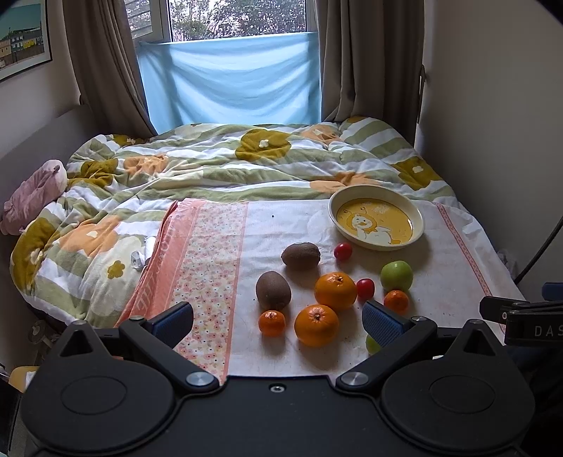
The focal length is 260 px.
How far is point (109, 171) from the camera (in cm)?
102.6
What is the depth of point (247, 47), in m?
1.27
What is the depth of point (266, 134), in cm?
117.1
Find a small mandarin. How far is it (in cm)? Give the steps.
Location: (272, 323)
Edge pixels: (258, 323), (285, 323)
Apparent size = 285 - 258 = 27 px
True size ≈ 3.7 cm
Distance = focal length × true size / apparent size = 260 × 3.7 / 27 = 35.6 cm
